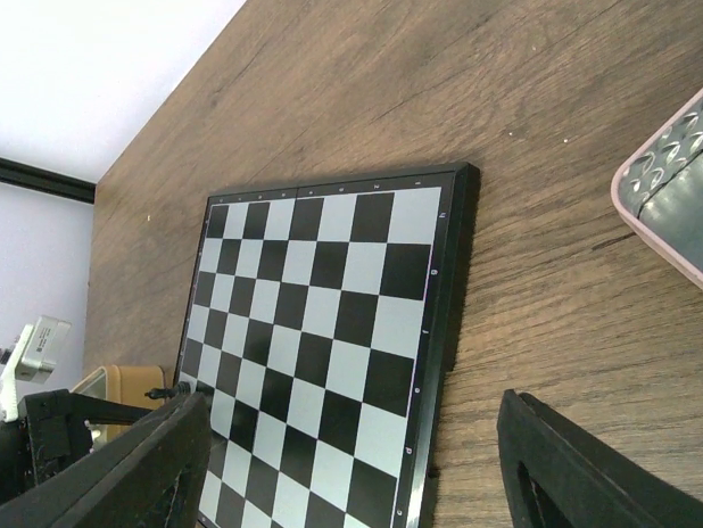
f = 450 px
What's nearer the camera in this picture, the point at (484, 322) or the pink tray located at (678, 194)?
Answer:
The pink tray located at (678, 194).
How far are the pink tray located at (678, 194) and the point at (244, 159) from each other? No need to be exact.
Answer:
Approximately 353 mm.
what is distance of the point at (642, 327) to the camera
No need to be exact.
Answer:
Approximately 186 mm.
